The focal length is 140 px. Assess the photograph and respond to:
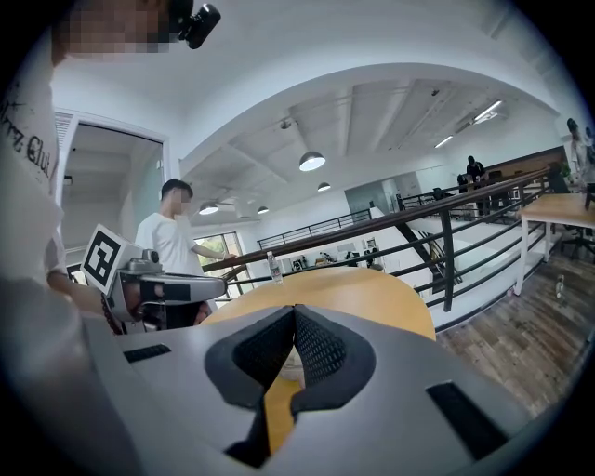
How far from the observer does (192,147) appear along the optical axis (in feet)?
3.618

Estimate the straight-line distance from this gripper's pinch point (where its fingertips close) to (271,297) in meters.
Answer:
0.720

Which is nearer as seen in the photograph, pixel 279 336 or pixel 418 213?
pixel 279 336

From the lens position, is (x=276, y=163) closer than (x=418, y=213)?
No

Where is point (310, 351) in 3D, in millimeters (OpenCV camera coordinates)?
(9, 82, 81)

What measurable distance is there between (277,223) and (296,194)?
1649mm

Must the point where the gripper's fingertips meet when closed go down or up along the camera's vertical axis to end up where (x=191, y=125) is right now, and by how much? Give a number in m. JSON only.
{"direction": "up", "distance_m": 1.245}

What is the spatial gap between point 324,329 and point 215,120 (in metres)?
1.673

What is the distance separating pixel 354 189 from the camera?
595.4cm

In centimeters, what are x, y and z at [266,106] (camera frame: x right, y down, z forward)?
(-26.3, -109.7, 94.6)

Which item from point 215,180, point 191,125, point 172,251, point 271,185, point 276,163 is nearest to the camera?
point 172,251

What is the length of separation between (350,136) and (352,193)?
254.0cm

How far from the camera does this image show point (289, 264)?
21.157 ft

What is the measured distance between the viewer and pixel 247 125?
1.101 meters

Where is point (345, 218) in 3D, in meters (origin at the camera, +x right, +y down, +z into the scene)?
(2.176, -0.728, 6.110)

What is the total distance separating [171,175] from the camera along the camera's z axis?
3.369 feet

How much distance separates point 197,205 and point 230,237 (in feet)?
7.901

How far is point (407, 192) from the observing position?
5.372 meters

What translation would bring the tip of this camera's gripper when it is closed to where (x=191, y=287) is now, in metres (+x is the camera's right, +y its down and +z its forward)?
(-0.117, 0.010, 0.029)

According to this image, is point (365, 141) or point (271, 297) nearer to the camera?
point (271, 297)

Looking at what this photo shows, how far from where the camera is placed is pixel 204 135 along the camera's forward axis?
3.459ft

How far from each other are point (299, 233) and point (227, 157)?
14.384ft

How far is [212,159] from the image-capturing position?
3.047 m

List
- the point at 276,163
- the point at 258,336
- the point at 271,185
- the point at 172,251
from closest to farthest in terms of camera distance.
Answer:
the point at 258,336 < the point at 172,251 < the point at 276,163 < the point at 271,185

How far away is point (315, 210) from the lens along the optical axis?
6.341m

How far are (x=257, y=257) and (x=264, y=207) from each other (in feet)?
17.932

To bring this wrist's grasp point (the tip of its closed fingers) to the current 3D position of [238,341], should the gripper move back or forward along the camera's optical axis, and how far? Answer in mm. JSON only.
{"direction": "back", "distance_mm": 53}
